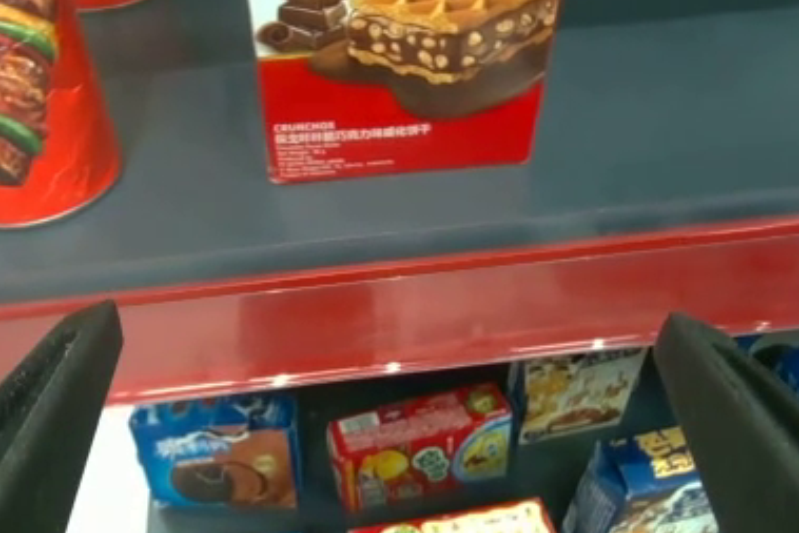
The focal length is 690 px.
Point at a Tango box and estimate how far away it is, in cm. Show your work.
Location: (401, 64)
Endpoints: (260, 83), (542, 83)
Apparent size = 542 - 260 = 282 px
Actual size ≈ 9.6 cm
Distance from the camera = focal length * actual size / apparent size = 690 * 9.6 / 282 = 23.5 cm
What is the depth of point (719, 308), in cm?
24.2
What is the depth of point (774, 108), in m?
0.27
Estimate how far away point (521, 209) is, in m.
0.24
